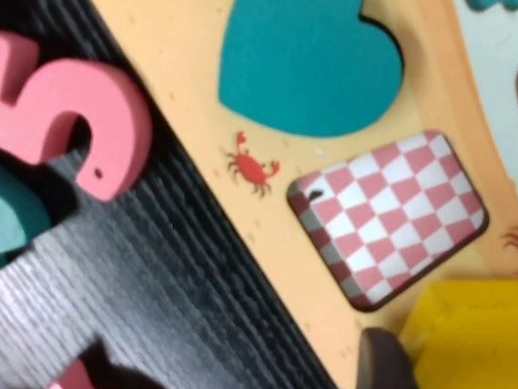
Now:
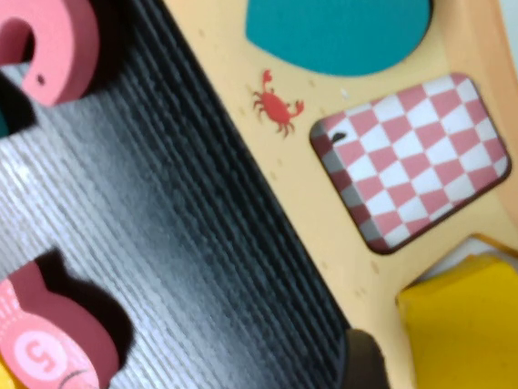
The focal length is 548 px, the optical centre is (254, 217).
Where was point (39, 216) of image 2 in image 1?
[85, 310]
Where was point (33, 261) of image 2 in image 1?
[77, 359]
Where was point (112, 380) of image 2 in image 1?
out of view
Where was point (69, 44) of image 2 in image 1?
[129, 136]
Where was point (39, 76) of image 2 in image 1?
[96, 169]
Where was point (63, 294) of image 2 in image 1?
out of view
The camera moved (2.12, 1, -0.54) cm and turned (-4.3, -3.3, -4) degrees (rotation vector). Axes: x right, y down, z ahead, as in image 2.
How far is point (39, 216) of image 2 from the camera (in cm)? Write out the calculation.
In image 1: (85, 310)
Lens distortion: small
Without the rotation = (85, 310) rotated by (4.3, 3.3, 4) degrees = (116, 256)
Parallax in x = 116 − 39 = 77 px
Pixels from centre = 116 − 254 = -138 px
Depth = (focal length × move right − pixels from centre × move ahead) ÷ parallax = (548 × 2.12 − (-138) × (-0.54)) ÷ 77 = (1161.76 − 74.52) ÷ 77 = 1087.24 ÷ 77 = 14.1 cm
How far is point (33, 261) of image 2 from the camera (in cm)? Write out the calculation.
In image 1: (77, 359)
Lens distortion: small
Without the rotation = (77, 359) rotated by (4.3, 3.3, 4) degrees = (106, 303)
Parallax in x = 106 − 33 = 73 px
Pixels from centre = 106 − 254 = -148 px
Depth = (focal length × move right − pixels from centre × move ahead) ÷ parallax = (548 × 2.12 − (-148) × (-0.54)) ÷ 73 = (1161.76 − 79.92) ÷ 73 = 1081.84 ÷ 73 = 14.8 cm
